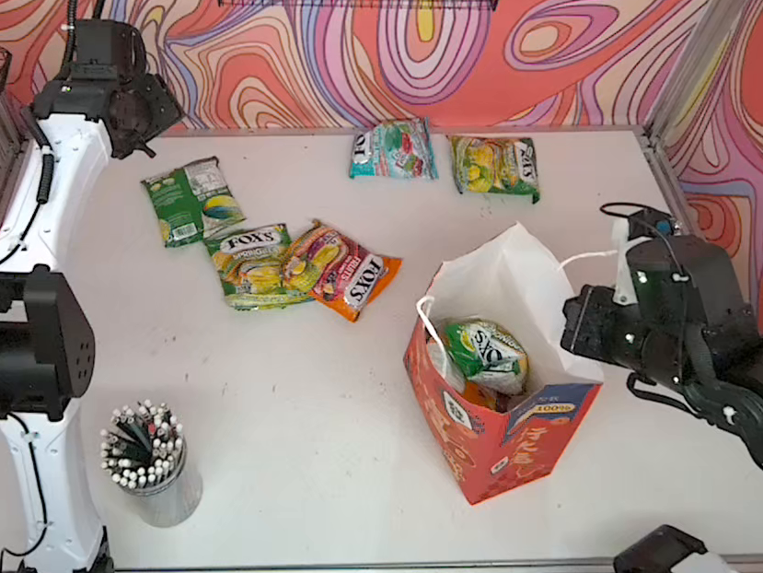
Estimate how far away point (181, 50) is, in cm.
114.4
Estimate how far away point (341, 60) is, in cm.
117.5
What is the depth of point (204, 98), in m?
1.222
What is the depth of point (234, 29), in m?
1.119
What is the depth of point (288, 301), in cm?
98.5
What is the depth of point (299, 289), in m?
0.994
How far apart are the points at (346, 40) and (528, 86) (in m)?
0.344
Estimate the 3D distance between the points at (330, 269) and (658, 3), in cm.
68.9
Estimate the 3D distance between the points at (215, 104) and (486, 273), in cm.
60.9
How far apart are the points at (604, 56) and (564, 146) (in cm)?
17.1
